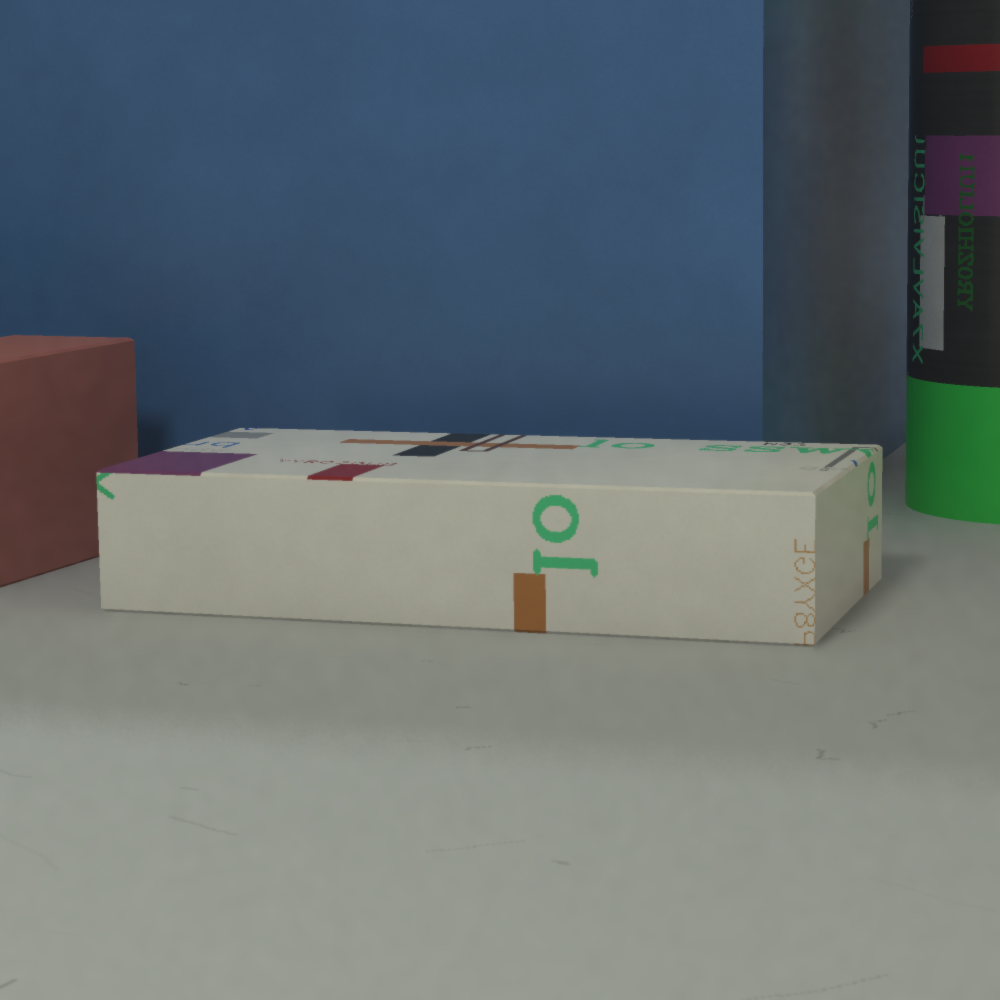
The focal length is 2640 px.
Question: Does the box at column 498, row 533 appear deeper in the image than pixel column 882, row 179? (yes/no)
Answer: No

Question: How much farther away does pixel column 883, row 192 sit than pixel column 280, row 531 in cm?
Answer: 26.2

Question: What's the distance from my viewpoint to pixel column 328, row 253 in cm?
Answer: 75.9

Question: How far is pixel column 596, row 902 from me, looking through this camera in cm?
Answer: 41.0

